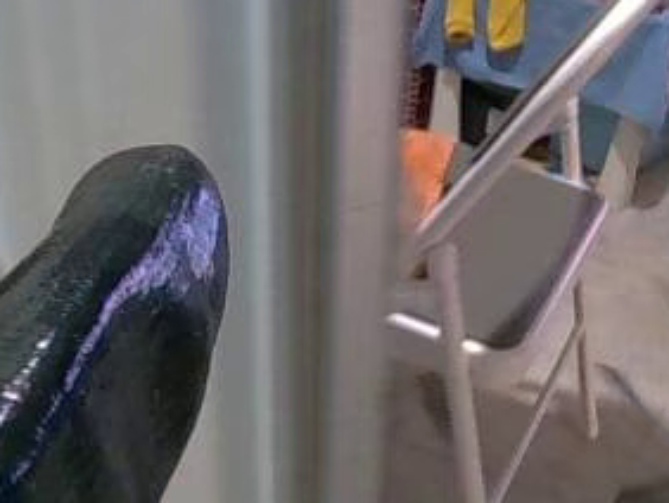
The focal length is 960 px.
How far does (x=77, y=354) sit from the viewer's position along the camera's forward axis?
0.226 feet

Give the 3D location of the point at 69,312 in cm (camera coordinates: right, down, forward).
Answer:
(-1.9, 0.4, 7.2)

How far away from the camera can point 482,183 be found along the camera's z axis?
2.572 feet

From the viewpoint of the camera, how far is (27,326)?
7.0 cm

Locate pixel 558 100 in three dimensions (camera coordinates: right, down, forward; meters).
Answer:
(0.177, -0.119, 0.739)

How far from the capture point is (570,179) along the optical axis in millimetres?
1159

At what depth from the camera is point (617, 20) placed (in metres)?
0.728

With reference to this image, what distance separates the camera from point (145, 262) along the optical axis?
3.21 inches

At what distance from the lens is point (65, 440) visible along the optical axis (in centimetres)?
6.6

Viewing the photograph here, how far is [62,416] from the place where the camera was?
0.217 feet

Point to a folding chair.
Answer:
(530, 195)
